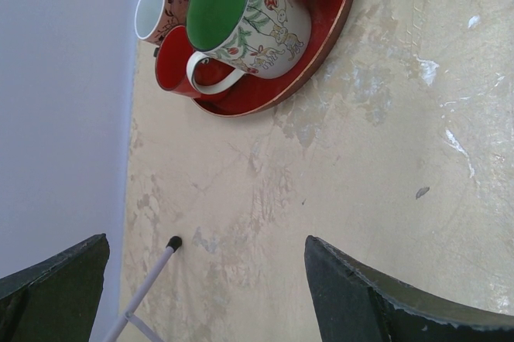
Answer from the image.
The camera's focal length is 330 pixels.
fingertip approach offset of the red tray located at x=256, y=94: 12.1 inches.
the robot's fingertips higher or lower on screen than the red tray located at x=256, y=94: Lower.
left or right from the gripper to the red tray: Right.
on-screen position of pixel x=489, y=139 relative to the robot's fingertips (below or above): Above.
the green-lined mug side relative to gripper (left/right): Right.
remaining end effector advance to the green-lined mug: 10.3 inches.
